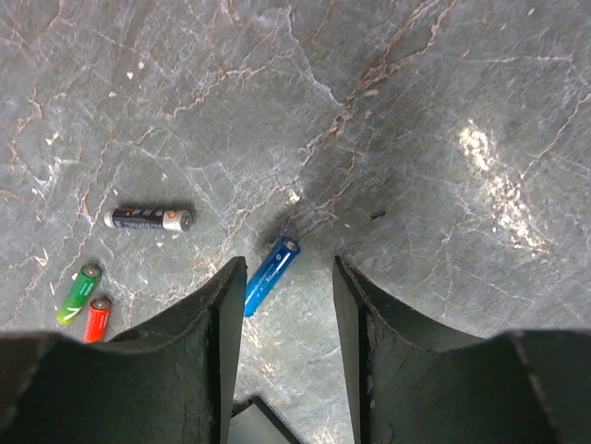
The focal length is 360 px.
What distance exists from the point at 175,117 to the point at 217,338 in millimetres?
102

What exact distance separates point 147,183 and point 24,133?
74mm

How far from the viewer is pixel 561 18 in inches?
4.24

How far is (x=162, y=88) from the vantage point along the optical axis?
152 millimetres

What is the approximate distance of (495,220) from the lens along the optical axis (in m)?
0.130

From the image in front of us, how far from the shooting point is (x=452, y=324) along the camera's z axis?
0.481 ft

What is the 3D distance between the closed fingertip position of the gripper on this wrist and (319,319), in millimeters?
33

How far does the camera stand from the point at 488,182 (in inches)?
5.00

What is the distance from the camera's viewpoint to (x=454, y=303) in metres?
0.144

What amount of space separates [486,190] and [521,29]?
5.1 cm

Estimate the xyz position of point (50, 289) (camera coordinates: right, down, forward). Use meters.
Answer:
(-0.143, 0.039, 0.210)

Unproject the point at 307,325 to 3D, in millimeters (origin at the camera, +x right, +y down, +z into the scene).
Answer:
(6, 47, 167)

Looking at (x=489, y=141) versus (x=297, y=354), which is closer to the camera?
(x=489, y=141)

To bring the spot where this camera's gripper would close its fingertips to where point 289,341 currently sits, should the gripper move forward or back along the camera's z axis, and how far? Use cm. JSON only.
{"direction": "forward", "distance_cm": 2.3}

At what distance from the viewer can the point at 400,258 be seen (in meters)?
0.145

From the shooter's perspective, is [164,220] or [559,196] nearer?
[559,196]

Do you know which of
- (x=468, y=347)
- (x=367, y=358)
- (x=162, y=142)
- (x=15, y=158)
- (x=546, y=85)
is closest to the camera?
(x=468, y=347)

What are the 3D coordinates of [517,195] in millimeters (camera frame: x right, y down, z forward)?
(78, -9, 126)

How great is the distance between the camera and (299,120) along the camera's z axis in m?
0.139

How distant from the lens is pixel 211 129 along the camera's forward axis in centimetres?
15.1

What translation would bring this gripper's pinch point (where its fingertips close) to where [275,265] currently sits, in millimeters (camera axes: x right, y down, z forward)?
(-5, 0, 2)

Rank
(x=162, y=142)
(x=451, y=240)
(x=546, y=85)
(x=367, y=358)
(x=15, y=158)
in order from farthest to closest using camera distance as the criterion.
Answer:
(x=15, y=158) → (x=162, y=142) → (x=451, y=240) → (x=546, y=85) → (x=367, y=358)

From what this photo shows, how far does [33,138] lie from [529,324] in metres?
0.240

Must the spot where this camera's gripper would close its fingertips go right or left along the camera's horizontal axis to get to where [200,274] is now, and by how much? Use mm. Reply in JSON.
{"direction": "left", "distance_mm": 43}

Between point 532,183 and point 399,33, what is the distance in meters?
0.069
